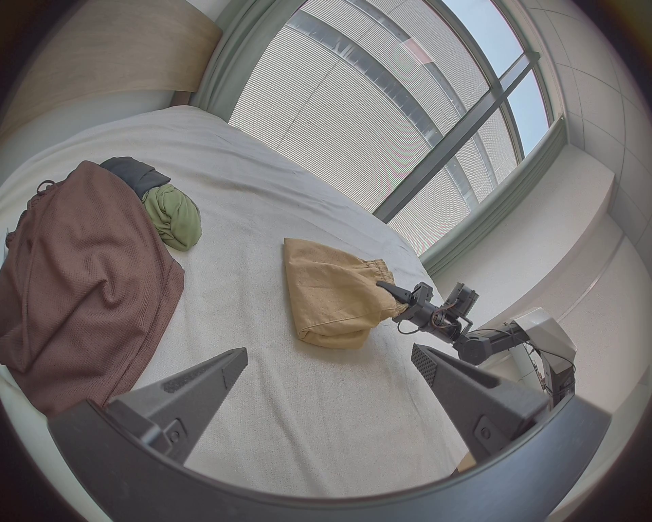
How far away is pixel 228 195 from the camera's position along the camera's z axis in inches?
15.19

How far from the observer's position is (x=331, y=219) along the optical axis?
0.693m

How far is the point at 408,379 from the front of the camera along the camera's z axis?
0.360 m

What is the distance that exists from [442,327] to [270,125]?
130.2cm

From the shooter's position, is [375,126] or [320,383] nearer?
[320,383]

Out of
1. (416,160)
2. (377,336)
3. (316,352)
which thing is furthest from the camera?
(416,160)

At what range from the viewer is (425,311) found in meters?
0.332

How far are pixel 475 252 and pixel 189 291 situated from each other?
7.669 feet

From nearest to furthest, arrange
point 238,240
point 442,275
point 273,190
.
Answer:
point 238,240 < point 273,190 < point 442,275

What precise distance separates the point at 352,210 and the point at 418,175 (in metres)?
0.714

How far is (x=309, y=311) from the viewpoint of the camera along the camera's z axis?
0.280m

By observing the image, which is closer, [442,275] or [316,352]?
[316,352]

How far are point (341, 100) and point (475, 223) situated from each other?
162.5 cm

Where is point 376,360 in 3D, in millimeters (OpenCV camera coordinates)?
(109, 213, 342)

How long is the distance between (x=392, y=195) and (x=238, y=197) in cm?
131.9

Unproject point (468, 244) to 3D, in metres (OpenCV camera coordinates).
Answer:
(1.503, -0.188, 1.539)

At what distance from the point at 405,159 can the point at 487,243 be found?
134.5cm

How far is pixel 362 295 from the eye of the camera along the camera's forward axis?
0.327 metres

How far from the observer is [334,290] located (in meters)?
0.330

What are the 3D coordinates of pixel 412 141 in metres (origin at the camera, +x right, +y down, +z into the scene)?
(0.656, -0.914, 1.089)

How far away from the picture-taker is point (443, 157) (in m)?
1.067

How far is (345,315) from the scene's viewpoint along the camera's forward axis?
1.015ft

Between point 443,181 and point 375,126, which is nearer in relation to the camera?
point 375,126
